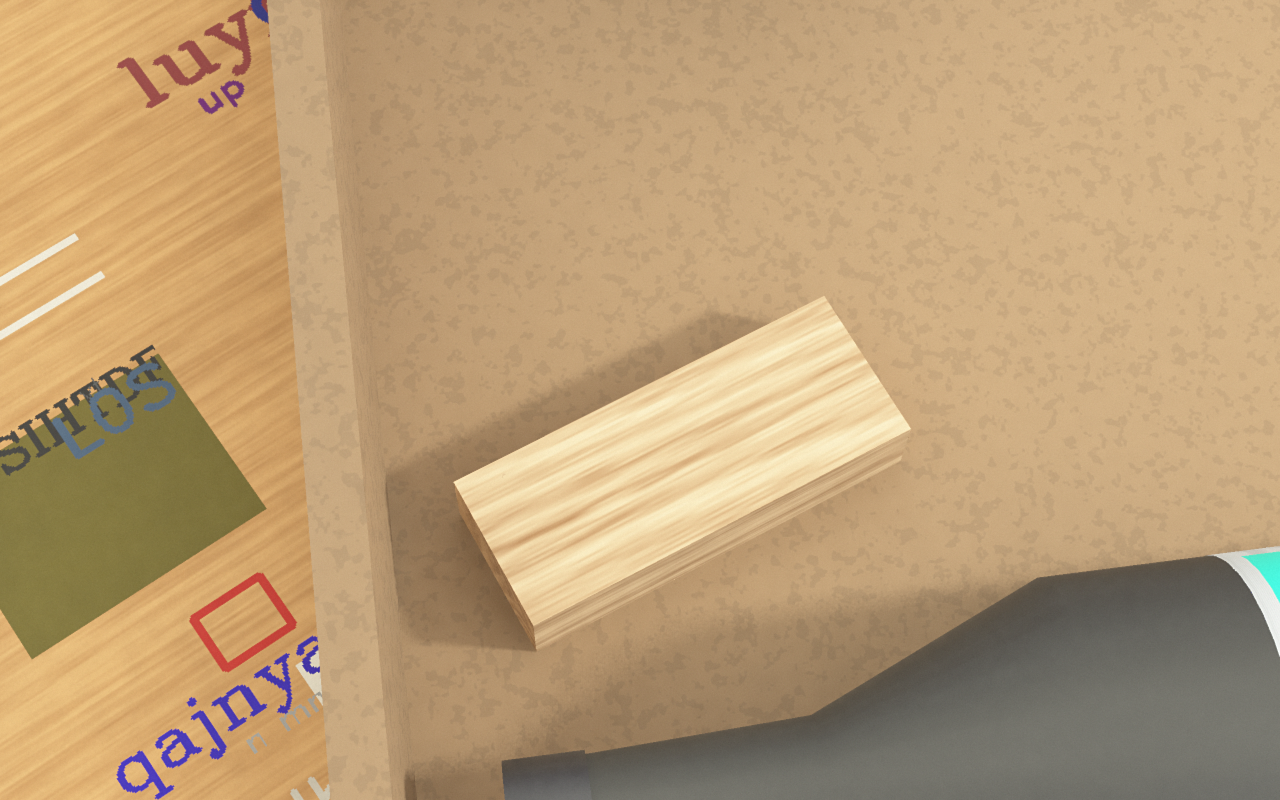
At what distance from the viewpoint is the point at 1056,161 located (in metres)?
0.539

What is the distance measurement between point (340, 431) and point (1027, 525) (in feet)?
0.552

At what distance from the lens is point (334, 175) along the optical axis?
0.454 metres

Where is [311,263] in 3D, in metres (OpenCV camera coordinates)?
(-0.069, -0.028, 0.445)

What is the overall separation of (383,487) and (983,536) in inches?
5.51

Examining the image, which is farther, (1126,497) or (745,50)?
(745,50)

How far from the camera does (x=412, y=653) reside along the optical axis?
0.486 metres

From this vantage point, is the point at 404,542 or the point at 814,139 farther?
the point at 814,139

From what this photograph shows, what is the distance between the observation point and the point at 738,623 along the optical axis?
490mm

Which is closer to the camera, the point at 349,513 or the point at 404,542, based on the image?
the point at 349,513

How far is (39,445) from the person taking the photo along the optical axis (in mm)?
509

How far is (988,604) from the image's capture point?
492mm

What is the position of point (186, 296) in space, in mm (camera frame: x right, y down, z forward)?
(-112, -25, 525)

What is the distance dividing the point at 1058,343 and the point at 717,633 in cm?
11.2

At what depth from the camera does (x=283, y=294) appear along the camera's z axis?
526 mm

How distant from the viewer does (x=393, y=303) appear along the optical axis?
0.522m

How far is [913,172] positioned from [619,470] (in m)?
0.117

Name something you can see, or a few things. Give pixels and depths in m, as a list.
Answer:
- block (680, 471): 0.484 m
